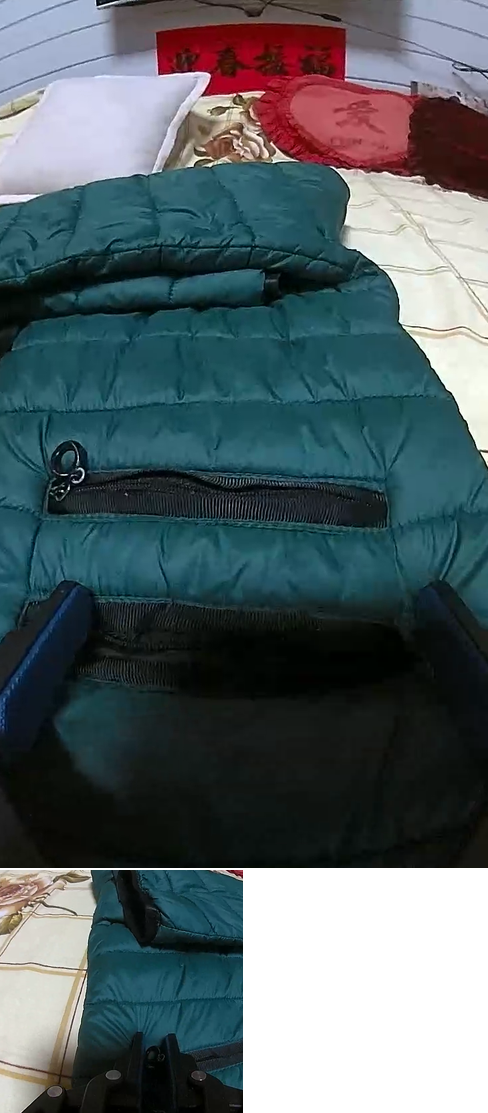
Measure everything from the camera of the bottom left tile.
(1) Which is nearer in depth, the spot at (153, 1045) or the black knitted cuff at (135, 908)?
Solution: The spot at (153, 1045)
(2) Which is nearer in depth, the spot at (18, 898) or the spot at (171, 948)?
Solution: The spot at (171, 948)
(3) Which is nearer in depth, the spot at (147, 1062) or the spot at (177, 913)?
Solution: The spot at (147, 1062)
